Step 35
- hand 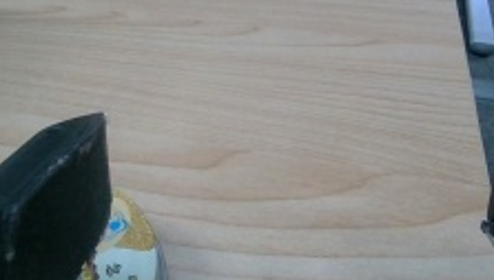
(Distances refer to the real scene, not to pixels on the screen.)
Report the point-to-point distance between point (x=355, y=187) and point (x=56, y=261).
About 12 cm
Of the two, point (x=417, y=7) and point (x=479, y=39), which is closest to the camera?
Point (x=417, y=7)
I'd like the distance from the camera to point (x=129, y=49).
About 25 cm
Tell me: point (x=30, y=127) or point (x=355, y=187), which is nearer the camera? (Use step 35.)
Point (x=355, y=187)
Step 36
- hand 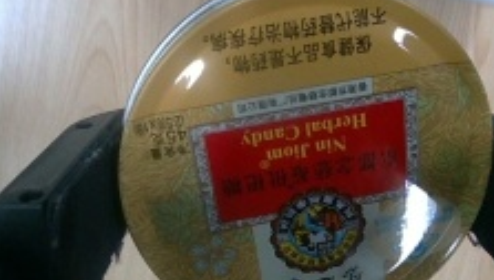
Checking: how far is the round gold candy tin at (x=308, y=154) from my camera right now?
About 8 cm
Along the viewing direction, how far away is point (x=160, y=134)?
About 8 cm
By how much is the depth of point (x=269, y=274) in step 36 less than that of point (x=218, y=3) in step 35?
20 cm
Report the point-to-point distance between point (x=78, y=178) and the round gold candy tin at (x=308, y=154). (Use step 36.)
About 4 cm
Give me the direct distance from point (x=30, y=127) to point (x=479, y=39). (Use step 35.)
About 141 cm
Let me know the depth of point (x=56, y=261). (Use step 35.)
About 8 cm
